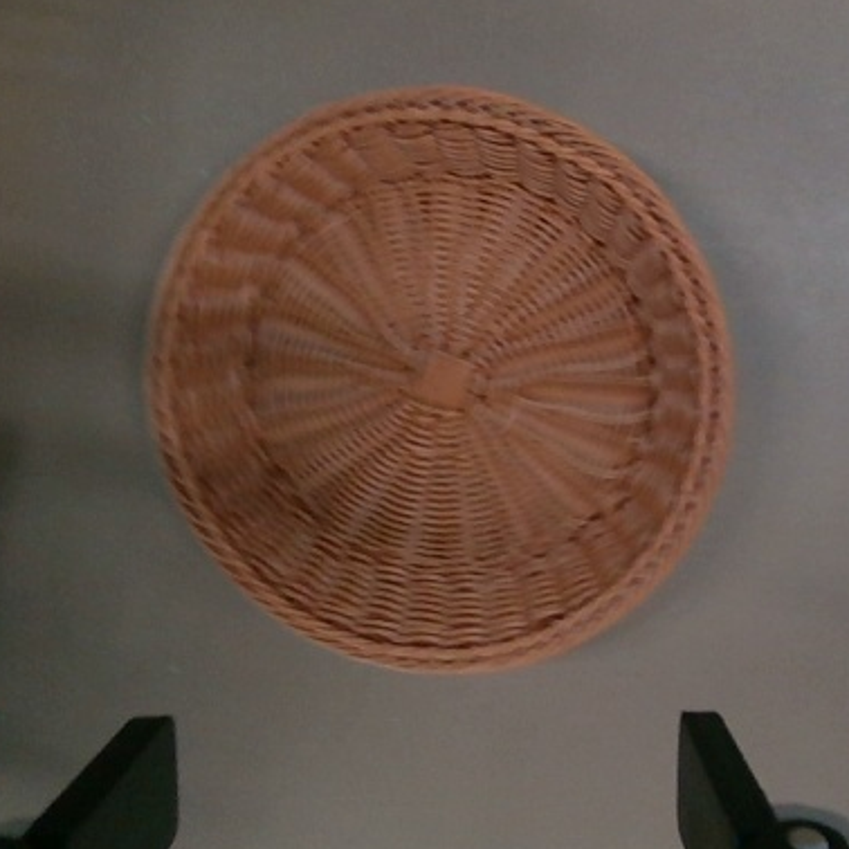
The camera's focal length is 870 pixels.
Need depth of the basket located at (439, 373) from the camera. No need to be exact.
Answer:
Estimated at 47 cm.
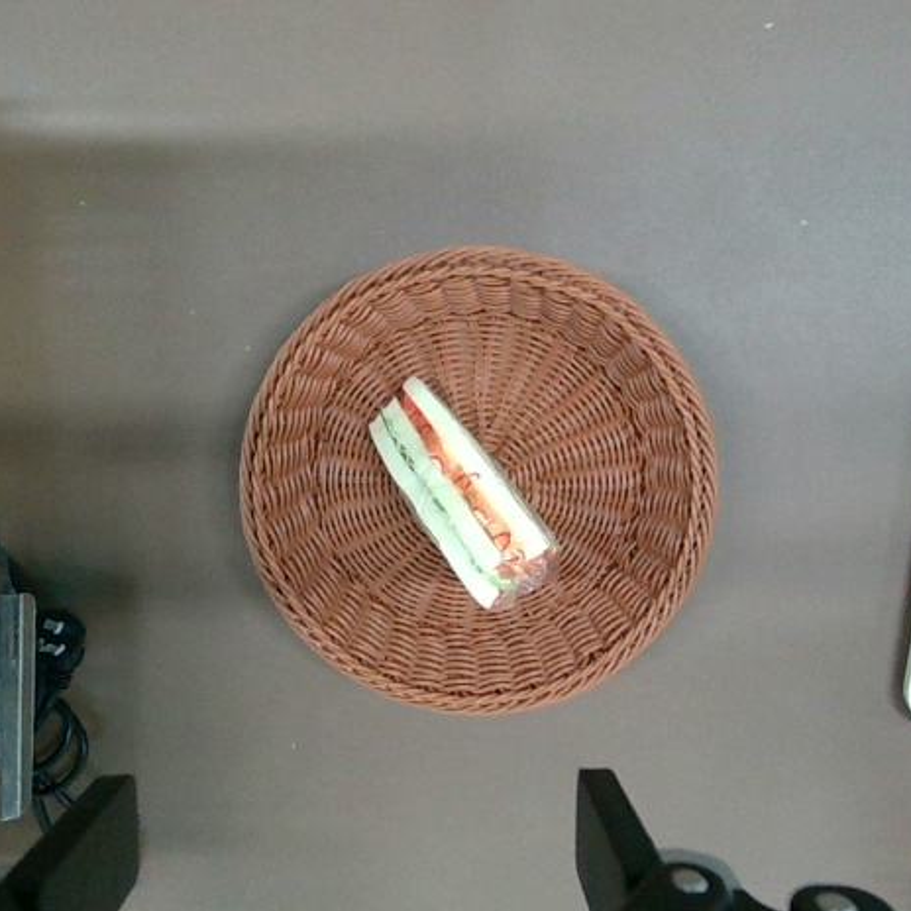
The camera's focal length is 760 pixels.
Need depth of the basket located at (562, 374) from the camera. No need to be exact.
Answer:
Estimated at 49 cm.
